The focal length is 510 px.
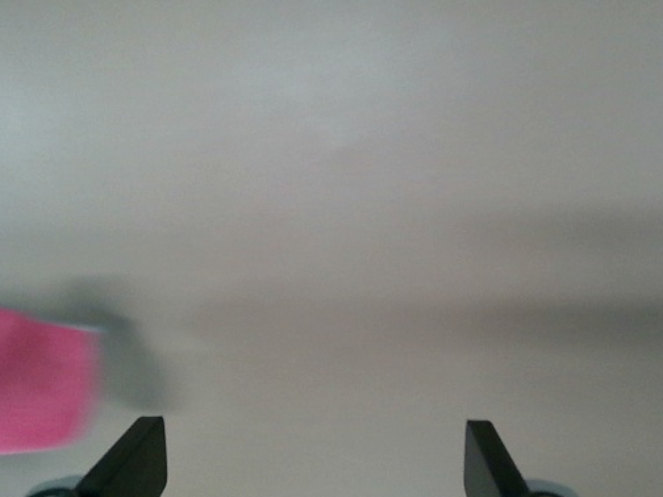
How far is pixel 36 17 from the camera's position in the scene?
0.533m

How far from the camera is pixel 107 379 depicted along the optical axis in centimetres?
60.0

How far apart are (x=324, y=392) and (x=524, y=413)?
0.196 m

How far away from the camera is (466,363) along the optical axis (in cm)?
47.5

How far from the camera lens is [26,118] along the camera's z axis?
56.3 cm

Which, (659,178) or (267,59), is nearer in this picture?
(659,178)

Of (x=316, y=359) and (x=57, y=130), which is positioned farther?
(x=57, y=130)

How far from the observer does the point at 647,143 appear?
0.394 meters

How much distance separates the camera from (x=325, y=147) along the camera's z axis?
1.548ft

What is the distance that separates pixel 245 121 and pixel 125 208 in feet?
0.551

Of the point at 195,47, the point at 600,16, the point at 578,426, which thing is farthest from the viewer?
the point at 195,47

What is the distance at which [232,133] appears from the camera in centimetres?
49.7

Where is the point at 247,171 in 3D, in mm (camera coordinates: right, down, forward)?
(-81, -75, 500)

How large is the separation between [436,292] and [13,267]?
49.0 cm

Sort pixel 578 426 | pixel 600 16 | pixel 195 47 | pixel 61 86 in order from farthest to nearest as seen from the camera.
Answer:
pixel 61 86
pixel 195 47
pixel 578 426
pixel 600 16

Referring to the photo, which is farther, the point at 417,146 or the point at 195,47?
the point at 195,47

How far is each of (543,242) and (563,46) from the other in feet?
0.529

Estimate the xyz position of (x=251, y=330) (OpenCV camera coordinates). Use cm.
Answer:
(-8.2, 8.5, 53.4)

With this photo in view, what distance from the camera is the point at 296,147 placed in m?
0.480

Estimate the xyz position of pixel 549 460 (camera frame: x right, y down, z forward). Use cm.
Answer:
(20.6, 20.1, 47.1)

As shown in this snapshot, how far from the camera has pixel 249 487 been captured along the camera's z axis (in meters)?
0.575

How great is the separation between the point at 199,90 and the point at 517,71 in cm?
29.4

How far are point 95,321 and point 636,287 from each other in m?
0.556
